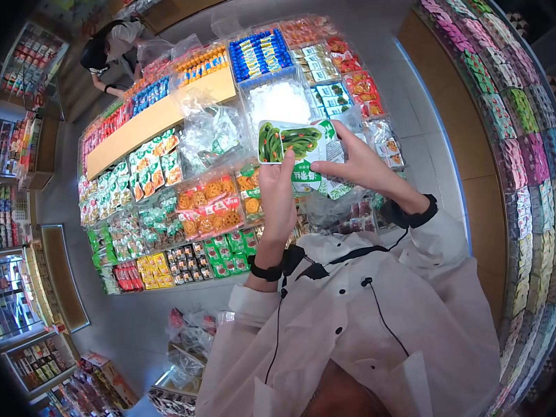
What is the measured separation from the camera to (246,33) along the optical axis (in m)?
0.800

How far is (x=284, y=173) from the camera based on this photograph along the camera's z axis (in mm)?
323

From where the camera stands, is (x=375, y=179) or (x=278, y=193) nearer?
(x=375, y=179)

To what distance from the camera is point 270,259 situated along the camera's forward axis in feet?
1.182

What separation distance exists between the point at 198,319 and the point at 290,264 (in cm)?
163.7

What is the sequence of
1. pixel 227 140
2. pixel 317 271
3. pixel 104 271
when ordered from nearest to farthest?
pixel 317 271 → pixel 227 140 → pixel 104 271

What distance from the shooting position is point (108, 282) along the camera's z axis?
1100mm

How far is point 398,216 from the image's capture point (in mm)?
341

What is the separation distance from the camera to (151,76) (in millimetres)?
866

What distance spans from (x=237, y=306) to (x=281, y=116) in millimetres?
621

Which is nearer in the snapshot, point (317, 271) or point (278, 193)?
point (278, 193)

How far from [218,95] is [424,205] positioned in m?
0.654

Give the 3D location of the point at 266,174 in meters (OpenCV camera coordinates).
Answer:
(-0.019, -0.054, 0.337)

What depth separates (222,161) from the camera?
0.669 metres

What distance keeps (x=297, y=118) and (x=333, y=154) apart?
0.452 m

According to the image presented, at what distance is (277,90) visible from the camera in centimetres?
68.7

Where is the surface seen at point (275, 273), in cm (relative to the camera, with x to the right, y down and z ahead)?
(-0.6, 12.0, 38.3)

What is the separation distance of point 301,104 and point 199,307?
1.838m

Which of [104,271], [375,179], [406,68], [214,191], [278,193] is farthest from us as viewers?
[406,68]

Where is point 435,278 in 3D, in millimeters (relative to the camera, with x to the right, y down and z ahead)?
(272, 124, 281)

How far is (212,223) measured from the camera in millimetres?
800

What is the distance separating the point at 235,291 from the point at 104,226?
1087 mm
